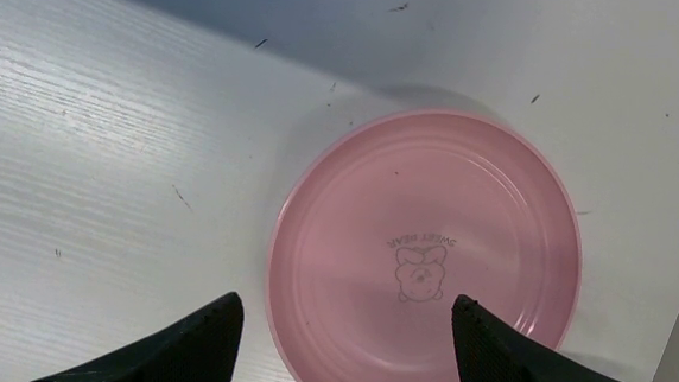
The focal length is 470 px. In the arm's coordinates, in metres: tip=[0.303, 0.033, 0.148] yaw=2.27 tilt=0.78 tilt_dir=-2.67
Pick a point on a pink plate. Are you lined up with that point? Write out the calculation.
Pink plate: at (431, 207)
Spot straight below the gripper: (307, 250)
Offset right in the picture ≈ 0.077 m
Offset up in the picture ≈ 0.025 m
Picture right, in the arm's axes = (cos(yaw), sin(yaw)) = (cos(2.27), sin(2.27)) = (-0.644, 0.765)
Picture up, in the arm's axes = (-sin(yaw), cos(yaw)) = (-0.765, -0.644)
Move = offset right × picture right + offset up × picture up = 0.077 × (-0.644, 0.765) + 0.025 × (-0.765, -0.644) = (-0.069, 0.043) m
Target = tip + move = (0.303, 0.033) + (-0.069, 0.043) = (0.234, 0.076) m
Distance to move = √((-0.069)² + 0.043²) = 0.081 m
Lined up (within 0.02 m)? 0.081 ≥ 0.02, so no
